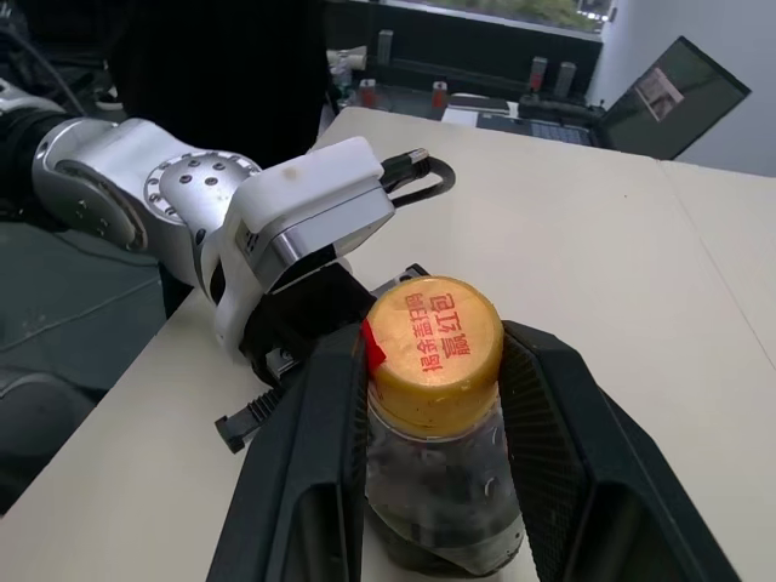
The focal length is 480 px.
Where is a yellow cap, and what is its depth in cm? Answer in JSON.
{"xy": [438, 330], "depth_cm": 9.4}
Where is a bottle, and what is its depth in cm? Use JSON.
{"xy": [445, 518], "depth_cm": 13.9}
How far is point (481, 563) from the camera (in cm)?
16.2
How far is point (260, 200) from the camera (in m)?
0.13
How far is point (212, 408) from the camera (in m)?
0.26
